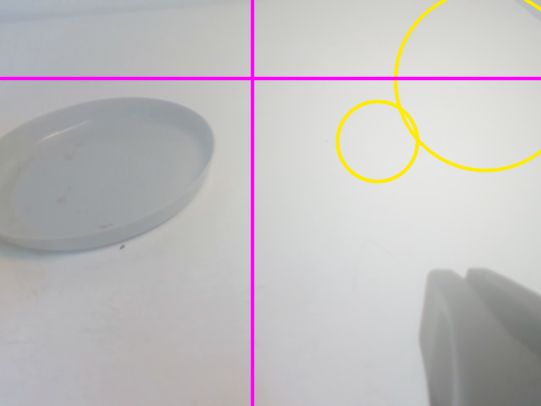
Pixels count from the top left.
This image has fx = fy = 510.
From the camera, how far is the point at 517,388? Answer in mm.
70mm
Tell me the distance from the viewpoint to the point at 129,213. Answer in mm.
373mm
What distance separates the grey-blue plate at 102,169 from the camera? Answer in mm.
418mm
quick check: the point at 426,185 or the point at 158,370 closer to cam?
the point at 158,370
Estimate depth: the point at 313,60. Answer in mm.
562mm
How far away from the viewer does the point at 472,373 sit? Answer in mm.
74mm
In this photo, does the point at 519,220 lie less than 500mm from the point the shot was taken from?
yep
